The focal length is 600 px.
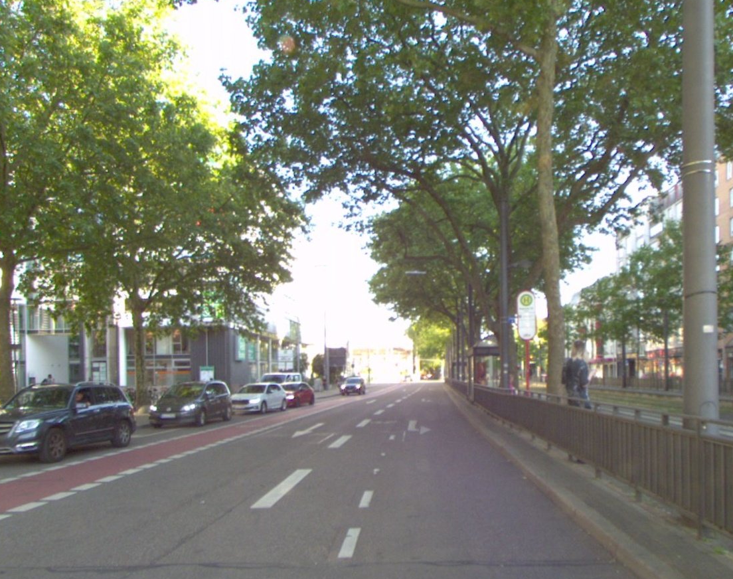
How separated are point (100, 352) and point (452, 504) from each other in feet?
222

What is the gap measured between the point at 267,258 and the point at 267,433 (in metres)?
15.2

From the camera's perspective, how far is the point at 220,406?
22875 millimetres

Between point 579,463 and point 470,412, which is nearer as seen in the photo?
point 579,463

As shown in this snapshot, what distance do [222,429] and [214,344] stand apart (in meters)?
40.6

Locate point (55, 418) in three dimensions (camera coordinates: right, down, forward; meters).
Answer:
(-6.41, 2.71, 12.59)

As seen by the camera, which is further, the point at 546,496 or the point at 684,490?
the point at 546,496

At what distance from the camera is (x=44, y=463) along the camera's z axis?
11.8 meters

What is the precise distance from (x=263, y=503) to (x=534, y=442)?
19.4 ft

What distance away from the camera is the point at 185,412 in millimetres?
20716

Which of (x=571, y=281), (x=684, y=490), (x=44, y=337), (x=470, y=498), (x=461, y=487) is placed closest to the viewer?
(x=684, y=490)

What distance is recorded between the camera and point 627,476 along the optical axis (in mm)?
6159

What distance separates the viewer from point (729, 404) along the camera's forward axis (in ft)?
84.8

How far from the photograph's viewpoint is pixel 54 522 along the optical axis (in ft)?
23.9

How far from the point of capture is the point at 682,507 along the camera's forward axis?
15.8 ft

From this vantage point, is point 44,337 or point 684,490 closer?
point 684,490

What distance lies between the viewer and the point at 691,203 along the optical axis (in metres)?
5.23

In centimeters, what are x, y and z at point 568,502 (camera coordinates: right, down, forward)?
(236, 248, 667)

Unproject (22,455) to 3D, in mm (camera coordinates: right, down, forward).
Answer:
(-6508, 3193, 11466)

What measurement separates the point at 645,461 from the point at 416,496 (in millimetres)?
3307

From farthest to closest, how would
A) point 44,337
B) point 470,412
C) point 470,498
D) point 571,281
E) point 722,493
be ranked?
1. point 44,337
2. point 571,281
3. point 470,412
4. point 470,498
5. point 722,493

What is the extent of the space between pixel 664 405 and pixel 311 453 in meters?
21.8

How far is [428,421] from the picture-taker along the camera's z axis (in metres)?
20.6
